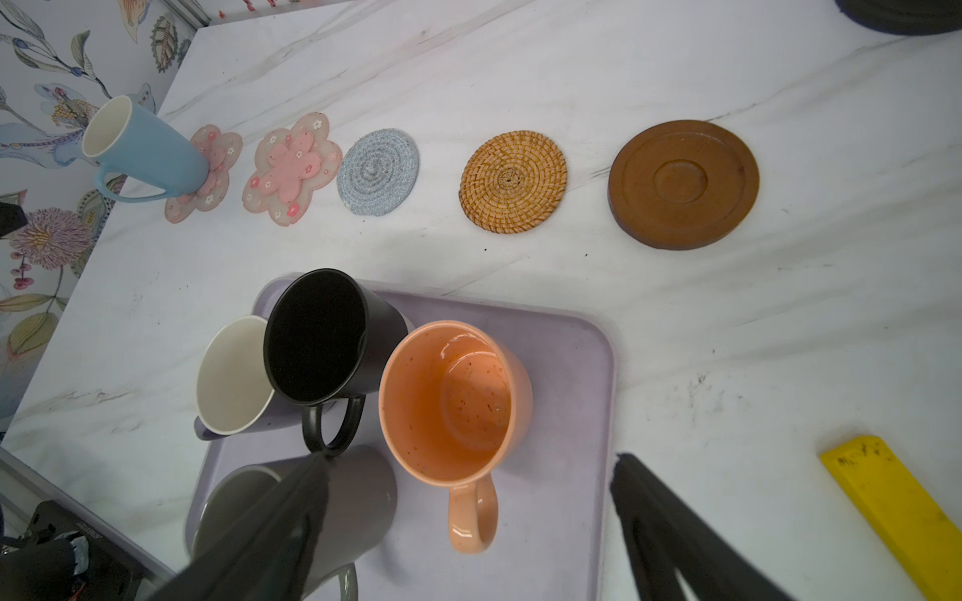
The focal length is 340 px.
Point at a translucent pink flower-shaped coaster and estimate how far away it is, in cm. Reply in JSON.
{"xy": [295, 157], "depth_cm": 44.5}
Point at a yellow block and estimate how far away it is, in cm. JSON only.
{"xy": [860, 477], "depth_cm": 19.6}
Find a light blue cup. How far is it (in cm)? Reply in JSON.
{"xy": [132, 142], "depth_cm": 40.2}
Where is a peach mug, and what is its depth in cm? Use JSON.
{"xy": [456, 384], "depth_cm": 28.9}
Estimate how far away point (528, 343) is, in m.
0.29
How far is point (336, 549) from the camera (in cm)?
22.3
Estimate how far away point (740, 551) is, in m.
0.21
